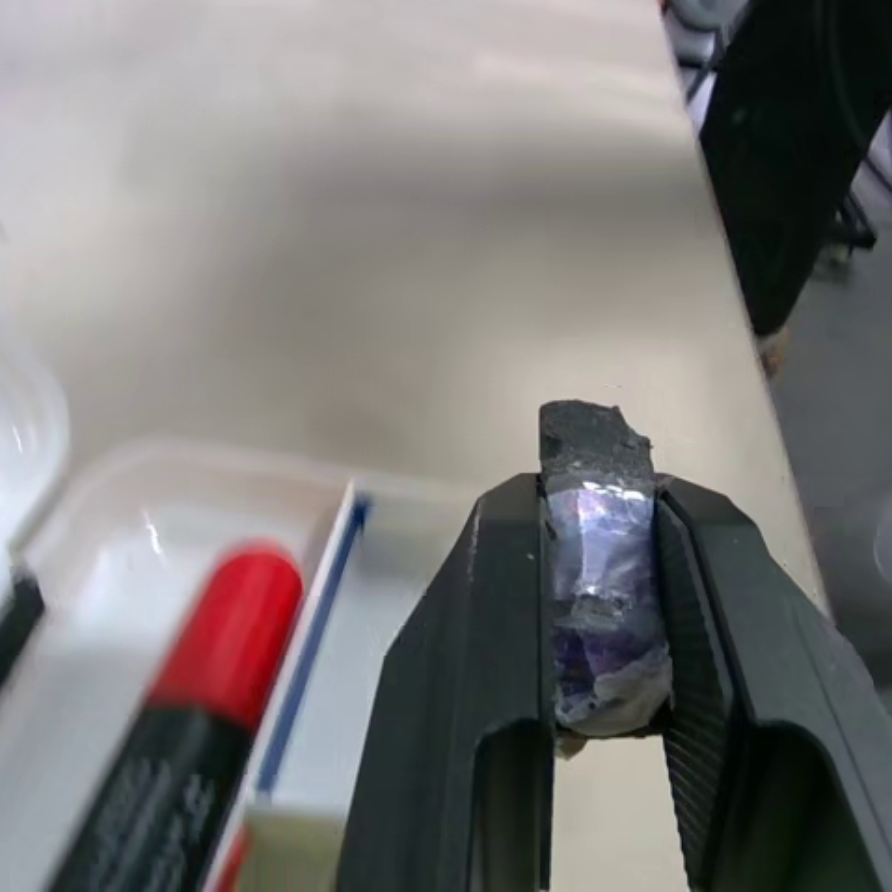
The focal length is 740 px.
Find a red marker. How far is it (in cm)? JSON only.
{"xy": [146, 838], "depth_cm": 10.0}
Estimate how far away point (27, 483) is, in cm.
14.8
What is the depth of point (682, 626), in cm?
7.4
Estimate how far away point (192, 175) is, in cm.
23.0
